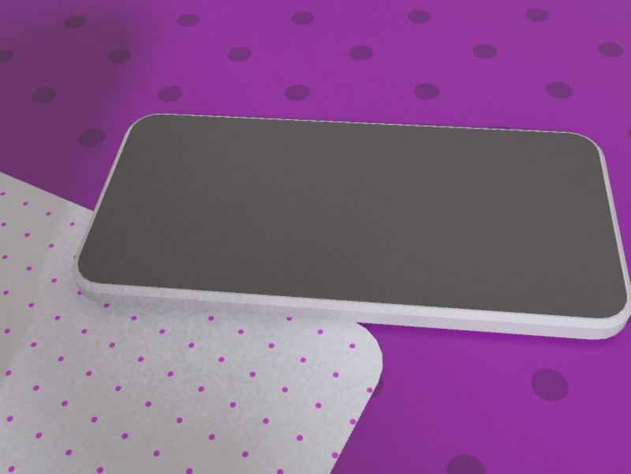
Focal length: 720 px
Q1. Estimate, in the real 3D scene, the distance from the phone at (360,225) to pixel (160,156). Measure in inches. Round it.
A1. Approx. 3 inches

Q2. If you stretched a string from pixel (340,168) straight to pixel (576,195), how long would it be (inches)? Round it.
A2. Approx. 3 inches

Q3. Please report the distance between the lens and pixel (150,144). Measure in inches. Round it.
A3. Approx. 9 inches

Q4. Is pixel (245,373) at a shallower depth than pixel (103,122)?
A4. Yes

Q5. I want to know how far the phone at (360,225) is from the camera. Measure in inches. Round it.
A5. Approx. 8 inches

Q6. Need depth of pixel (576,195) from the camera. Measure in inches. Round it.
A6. Approx. 8 inches

